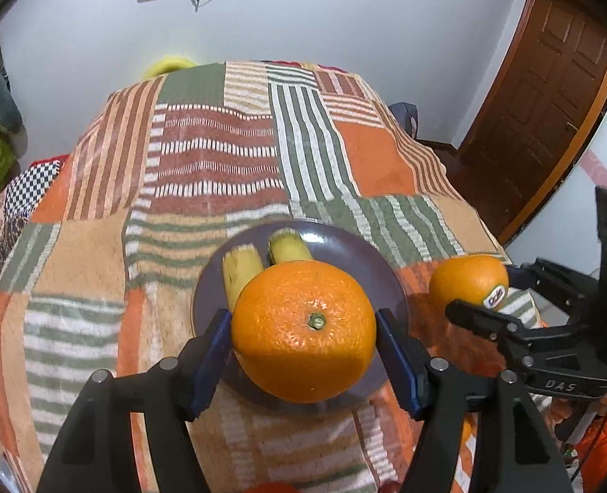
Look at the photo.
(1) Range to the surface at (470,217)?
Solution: 37.0 cm
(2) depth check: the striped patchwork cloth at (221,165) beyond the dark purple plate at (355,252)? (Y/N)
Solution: Y
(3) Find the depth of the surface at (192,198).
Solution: 28.9 cm
